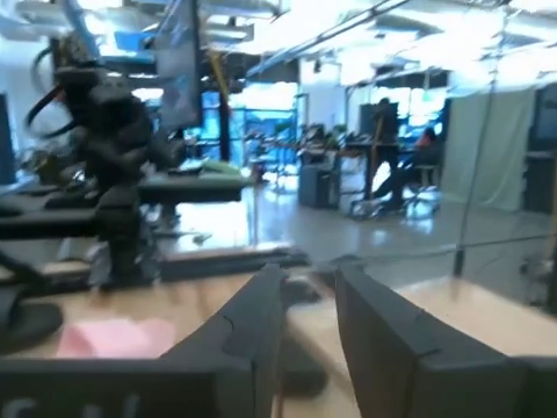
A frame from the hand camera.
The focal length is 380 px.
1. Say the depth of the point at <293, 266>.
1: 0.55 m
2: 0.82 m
2
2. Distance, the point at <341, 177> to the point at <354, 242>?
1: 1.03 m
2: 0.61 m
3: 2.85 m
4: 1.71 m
4
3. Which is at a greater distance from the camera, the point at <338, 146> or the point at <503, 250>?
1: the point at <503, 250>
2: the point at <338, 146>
2
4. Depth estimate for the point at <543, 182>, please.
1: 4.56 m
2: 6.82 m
1
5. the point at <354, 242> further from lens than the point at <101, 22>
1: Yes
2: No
2
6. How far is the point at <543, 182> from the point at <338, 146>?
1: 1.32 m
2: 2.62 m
2
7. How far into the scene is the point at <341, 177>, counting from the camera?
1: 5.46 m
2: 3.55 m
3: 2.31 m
1
